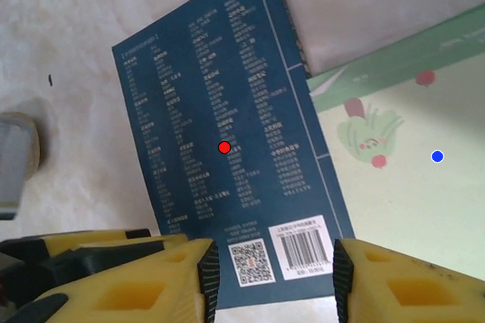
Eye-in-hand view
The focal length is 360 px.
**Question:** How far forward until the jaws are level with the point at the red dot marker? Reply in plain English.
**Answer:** Roughly 4.6 in ahead of the tips.

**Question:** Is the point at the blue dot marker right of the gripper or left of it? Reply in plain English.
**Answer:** The answer is right.

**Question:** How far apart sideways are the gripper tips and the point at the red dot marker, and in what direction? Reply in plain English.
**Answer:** For the point at the red dot marker: 1.2 in left.

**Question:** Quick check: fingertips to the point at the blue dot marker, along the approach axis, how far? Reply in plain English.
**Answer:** That'd be 2.8 in.

